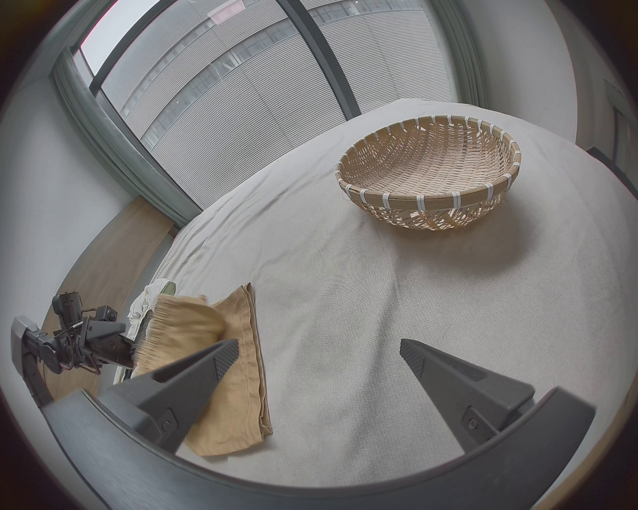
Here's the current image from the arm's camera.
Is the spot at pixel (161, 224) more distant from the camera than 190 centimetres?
no
